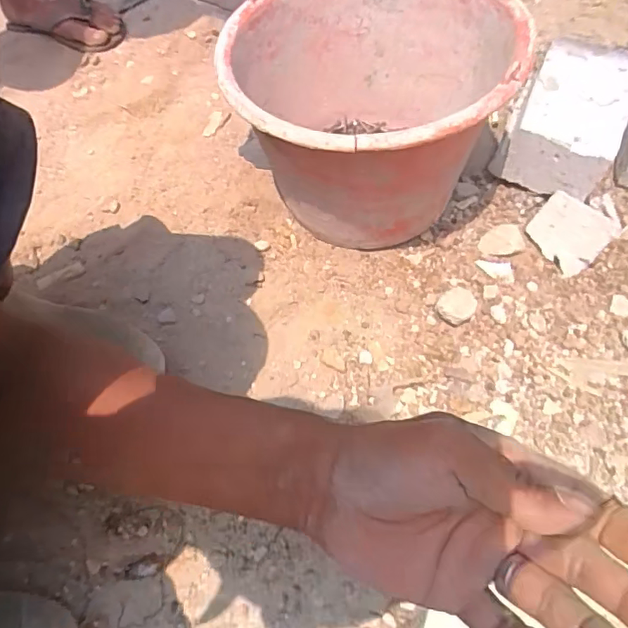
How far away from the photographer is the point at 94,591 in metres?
0.434

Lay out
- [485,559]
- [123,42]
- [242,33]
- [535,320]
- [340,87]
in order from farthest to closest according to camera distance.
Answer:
[123,42]
[340,87]
[535,320]
[242,33]
[485,559]

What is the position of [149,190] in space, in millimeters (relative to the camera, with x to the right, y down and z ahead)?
(-214, -161, 631)

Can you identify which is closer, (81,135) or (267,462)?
(267,462)

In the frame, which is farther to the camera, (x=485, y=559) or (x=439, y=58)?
(x=439, y=58)

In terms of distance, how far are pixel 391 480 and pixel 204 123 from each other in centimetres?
60.0

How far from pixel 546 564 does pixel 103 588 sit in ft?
1.209

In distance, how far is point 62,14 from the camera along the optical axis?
0.760 meters

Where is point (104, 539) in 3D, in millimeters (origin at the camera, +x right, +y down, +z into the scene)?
(-185, 198, 448)

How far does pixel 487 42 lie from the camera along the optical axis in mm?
495

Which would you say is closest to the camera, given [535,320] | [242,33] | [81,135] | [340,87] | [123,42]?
[242,33]

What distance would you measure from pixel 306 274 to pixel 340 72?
25.0 cm

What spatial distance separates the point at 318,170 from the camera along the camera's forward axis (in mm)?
448

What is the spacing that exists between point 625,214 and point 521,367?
0.230 m

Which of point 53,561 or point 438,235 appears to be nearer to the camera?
point 53,561

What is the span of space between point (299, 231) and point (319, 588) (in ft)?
1.189

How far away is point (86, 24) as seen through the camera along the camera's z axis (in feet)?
2.461

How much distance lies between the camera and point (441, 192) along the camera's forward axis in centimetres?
52.0

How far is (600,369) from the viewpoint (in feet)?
1.653

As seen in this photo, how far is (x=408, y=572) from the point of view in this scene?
0.838ft

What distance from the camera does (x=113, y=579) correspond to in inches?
17.17

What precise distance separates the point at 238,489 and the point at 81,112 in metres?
0.654

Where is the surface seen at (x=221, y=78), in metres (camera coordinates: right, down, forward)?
(-0.082, -0.208, 0.427)
